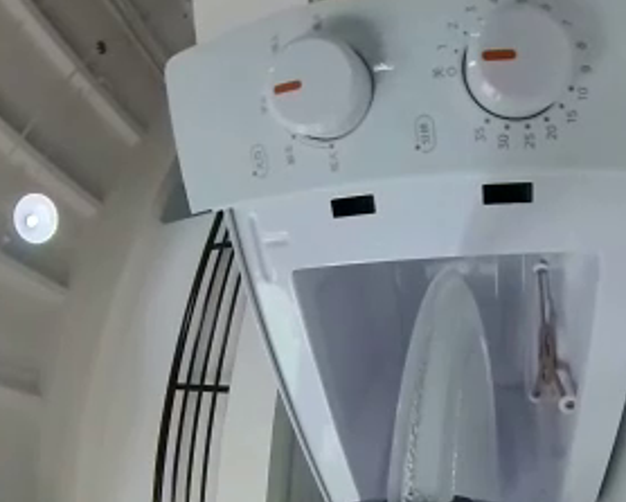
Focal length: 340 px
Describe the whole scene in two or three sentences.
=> A white appliance with two round knobs on its panel is seen at a tilted angle, with an open cavity beside the panel. A curved rack of black bars stands next to it against a pale surface. A round light shines on the ceiling in the background.
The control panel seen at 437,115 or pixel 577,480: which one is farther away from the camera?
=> pixel 577,480
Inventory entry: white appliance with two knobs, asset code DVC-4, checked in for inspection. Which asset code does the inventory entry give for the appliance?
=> Asset code DVC-4
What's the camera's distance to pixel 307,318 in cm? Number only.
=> 21.1
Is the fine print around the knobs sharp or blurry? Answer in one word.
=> Blurry
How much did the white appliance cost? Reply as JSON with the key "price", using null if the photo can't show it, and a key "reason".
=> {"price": null, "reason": "The photo does not show what the appliance cost."}
